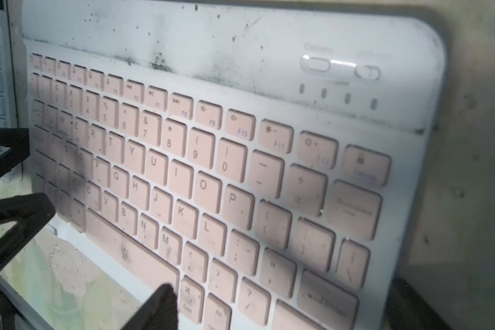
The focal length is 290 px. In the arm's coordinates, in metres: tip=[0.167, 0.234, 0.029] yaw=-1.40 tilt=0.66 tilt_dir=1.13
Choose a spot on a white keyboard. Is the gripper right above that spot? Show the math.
White keyboard: at (228, 130)
Where the gripper would land: (294, 275)
Error right in the image ≈ -0.029 m
Error up in the image ≈ 0.047 m
Image right, in the arm's axes = (cos(yaw), sin(yaw)) = (cos(-1.40), sin(-1.40)) = (0.170, -0.985)
Image up, in the arm's axes = (-sin(yaw), cos(yaw)) = (0.985, 0.170)
Move = error right × image right + error up × image up = -0.029 × (0.170, -0.985) + 0.047 × (0.985, 0.170) = (0.041, 0.037) m
Target = tip + move = (0.167, 0.234) + (0.041, 0.037) = (0.208, 0.271) m
Distance to move = √(0.041² + 0.037²) = 0.055 m
Lined up (within 0.02 m)? 0.055 ≥ 0.02, so no
